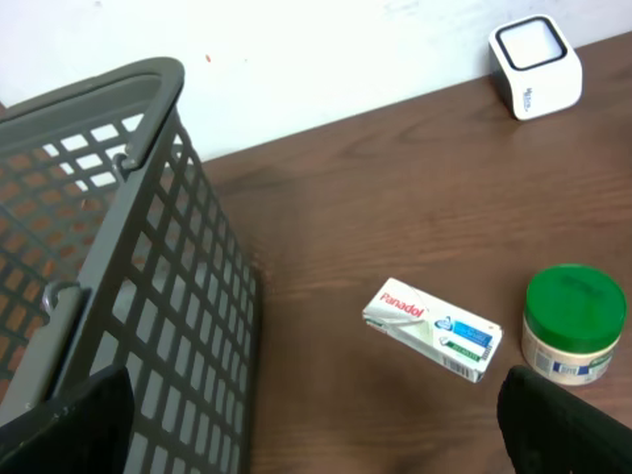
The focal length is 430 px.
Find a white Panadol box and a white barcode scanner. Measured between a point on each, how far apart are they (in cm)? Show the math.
White Panadol box: at (437, 328), depth ≈ 38.8 cm
White barcode scanner: at (537, 67), depth ≈ 54.0 cm
Offset in the image plane ≈ 34.4 cm
Depth offset = 54.0 − 38.8 = 15.2 cm
Straight-line distance = √(offset in the image plane² + depth offset²) = √(34.4² + 15.2²) = 37.6 cm
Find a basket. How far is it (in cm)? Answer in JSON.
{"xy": [107, 221], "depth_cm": 22.8}
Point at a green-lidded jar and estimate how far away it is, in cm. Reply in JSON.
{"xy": [574, 310], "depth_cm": 30.7}
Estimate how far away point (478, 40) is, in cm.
63.6
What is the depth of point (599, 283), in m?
0.312
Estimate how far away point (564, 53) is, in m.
0.542
